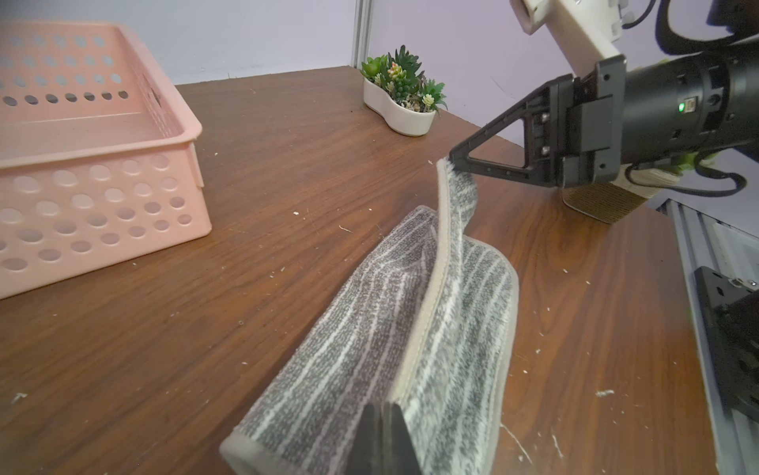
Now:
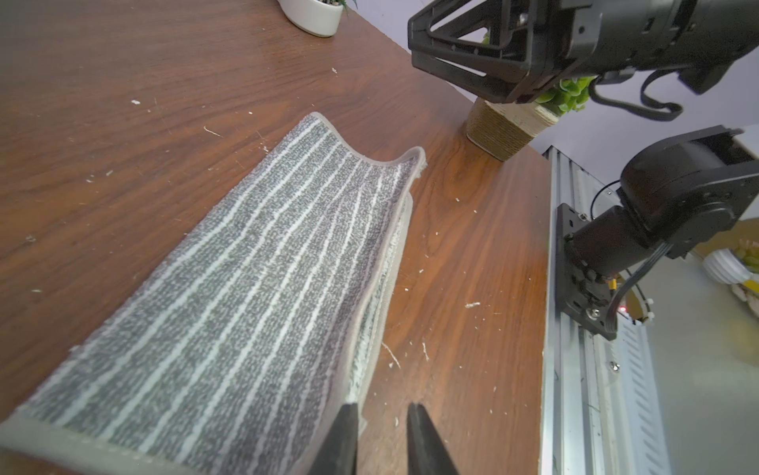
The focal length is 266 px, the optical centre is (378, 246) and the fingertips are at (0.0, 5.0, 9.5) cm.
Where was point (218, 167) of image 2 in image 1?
[351, 258]
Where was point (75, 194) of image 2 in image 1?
[264, 287]
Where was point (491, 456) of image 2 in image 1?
out of view
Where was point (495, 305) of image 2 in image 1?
[634, 395]
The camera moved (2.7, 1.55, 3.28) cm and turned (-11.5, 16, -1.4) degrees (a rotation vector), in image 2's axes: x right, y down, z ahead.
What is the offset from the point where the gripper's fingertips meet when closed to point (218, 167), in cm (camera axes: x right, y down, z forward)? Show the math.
Match in image 1: (351, 258)
Lens distortion: small
Without the rotation = (351, 258) rotated by (11.5, -16, 1.4) degrees = (271, 201)
Shift in x = 271 - 218 = 53 px
Pixels from centre = 271 - 378 = -107 px
Depth = (focal length · move right - pixels from centre · move ahead) / shift = (266 · 2.7 - (-107) · 3.28) / 53 = (718.2 - (-350.96)) / 53 = 1069.16 / 53 = 20.2 cm
Right of the camera ≈ -12.2 cm
Down from the camera ≈ -5.6 cm
Offset = (right, down, depth) - fingertips = (-12.2, -5.6, 20.2) - (0.0, 5.0, 9.5) = (-12.2, -10.6, 10.7) cm
Between the fingers? no
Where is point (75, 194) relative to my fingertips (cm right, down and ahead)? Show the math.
Match in image 1: (264, 287)
Lens distortion: small
Without the rotation = (264, 287) rotated by (11.5, -16, 1.4) degrees = (162, 231)
Shift in x = 162 - 75 = 87 px
Pixels from centre = 162 - 378 = -216 px
Depth = (focal length · move right - pixels from centre · move ahead) / shift = (266 · 2.7 - (-216) · 3.28) / 87 = (718.2 - (-708.48)) / 87 = 1426.68 / 87 = 16.4 cm
Right of the camera ≈ -18.8 cm
Down from the camera ≈ -3.0 cm
Offset = (right, down, depth) - fingertips = (-18.8, -3.0, 16.4) - (0.0, 5.0, 9.5) = (-18.8, -8.0, 6.9) cm
Between the fingers? no
